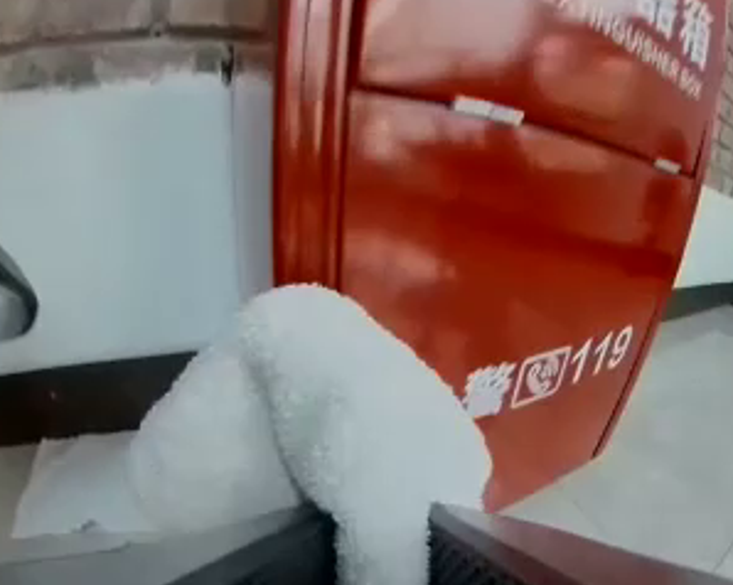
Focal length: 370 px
Question: Camera distance of pixel 394,242?
Answer: About 14.9 centimeters from the camera.

Question: Camera distance of the cloth at 320,419?
Answer: About 7.6 centimeters from the camera.

Question: Camera distance of pixel 554,308?
Answer: About 20.6 centimeters from the camera.

Question: Camera distance of pixel 498,291?
Answer: About 18.3 centimeters from the camera.

Question: Camera distance of pixel 131,387?
Answer: About 35.3 centimeters from the camera.

Question: Camera distance of pixel 340,431?
Answer: About 7.3 centimeters from the camera.

Question: Tell me which of pixel 328,57 and pixel 212,129 is more distant from the lens.
Answer: Probably pixel 212,129.

